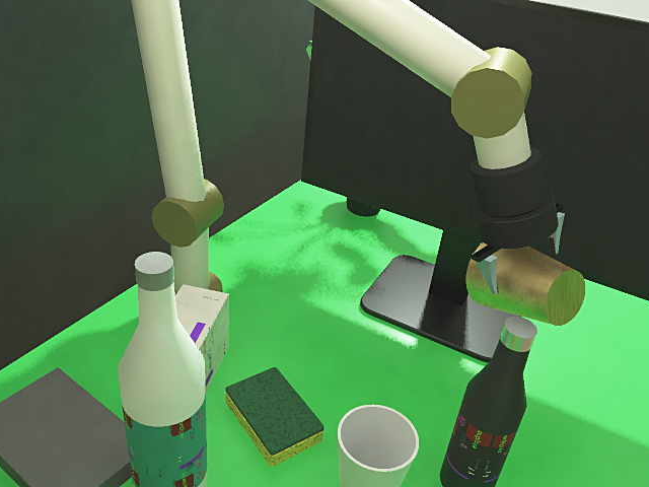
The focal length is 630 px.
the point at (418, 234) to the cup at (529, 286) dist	0.47 m
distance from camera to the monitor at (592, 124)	0.74 m
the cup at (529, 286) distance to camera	0.66 m
